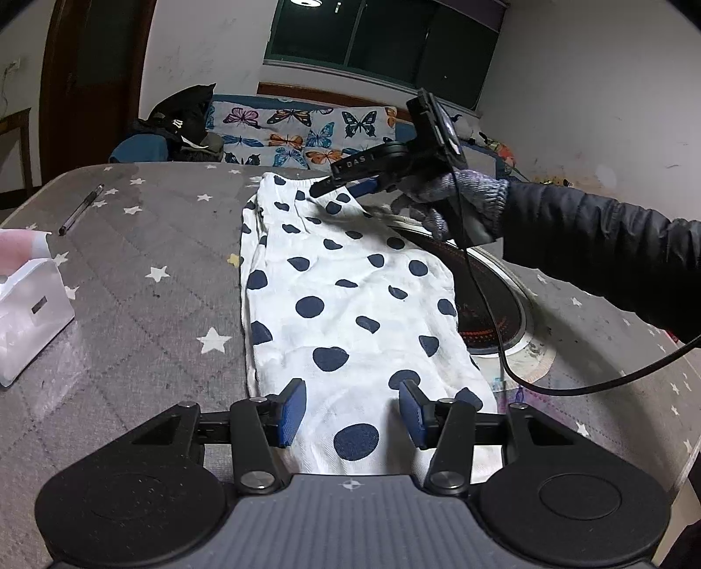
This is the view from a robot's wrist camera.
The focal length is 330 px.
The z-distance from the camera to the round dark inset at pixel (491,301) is 348 millimetres.
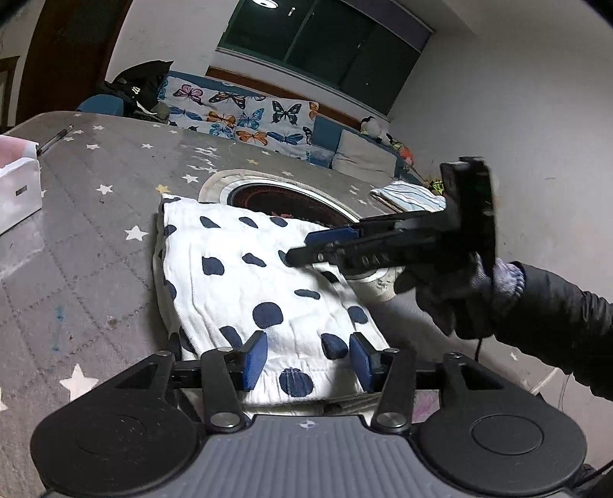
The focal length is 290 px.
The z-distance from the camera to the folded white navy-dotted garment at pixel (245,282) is 193 millimetres.
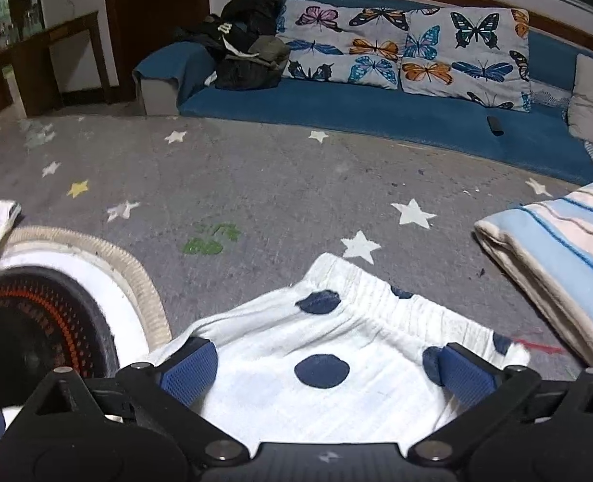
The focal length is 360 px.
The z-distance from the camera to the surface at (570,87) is 1204 millimetres.
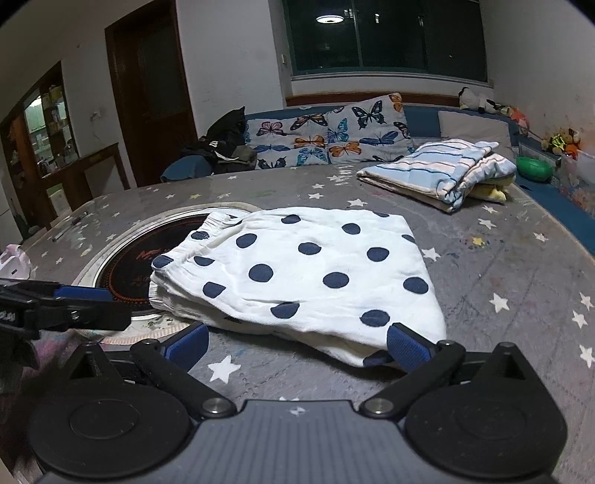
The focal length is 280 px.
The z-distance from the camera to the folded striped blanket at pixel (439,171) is 362 millimetres.
